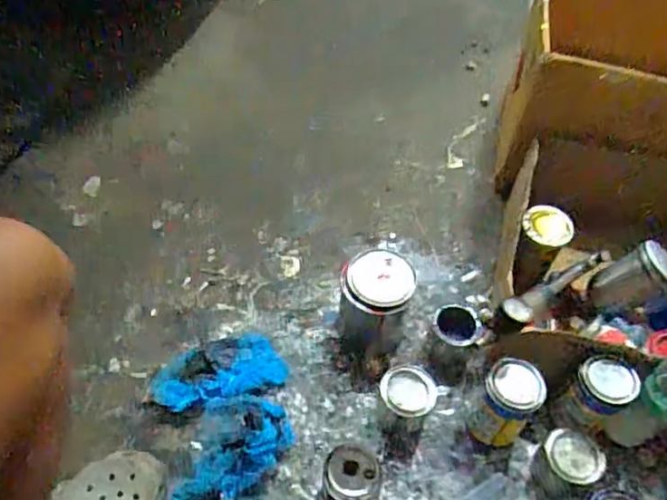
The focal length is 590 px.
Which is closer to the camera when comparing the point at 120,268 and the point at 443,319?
the point at 443,319

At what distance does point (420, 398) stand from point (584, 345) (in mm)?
232

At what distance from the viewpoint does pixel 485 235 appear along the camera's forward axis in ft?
3.30

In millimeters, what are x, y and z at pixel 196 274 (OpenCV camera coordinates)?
(-223, 40, 954)

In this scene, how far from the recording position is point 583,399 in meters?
0.75

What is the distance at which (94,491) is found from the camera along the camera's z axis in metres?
0.72

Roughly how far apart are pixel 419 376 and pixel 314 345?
181 mm

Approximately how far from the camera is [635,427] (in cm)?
74.7

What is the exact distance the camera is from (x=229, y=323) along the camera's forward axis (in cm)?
91.7

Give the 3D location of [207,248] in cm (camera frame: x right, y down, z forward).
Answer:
(-21.4, -0.2, 99.7)

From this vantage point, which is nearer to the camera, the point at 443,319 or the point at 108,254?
the point at 443,319

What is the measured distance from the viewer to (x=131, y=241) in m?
1.00

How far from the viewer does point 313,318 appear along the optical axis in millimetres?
924

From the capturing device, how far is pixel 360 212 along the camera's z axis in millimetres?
1064

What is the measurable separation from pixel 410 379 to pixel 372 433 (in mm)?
100

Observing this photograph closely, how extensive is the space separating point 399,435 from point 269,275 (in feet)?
1.08

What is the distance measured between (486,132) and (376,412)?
1.945 ft

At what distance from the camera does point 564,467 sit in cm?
74.9

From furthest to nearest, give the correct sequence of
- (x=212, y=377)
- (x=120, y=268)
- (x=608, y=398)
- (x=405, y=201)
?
1. (x=405, y=201)
2. (x=120, y=268)
3. (x=212, y=377)
4. (x=608, y=398)

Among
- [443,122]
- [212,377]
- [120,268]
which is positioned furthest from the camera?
[443,122]

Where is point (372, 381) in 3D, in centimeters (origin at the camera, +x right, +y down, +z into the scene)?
(5.7, 19.2, 86.0)

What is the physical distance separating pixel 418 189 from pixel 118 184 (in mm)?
551

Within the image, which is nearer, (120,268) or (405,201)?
(120,268)
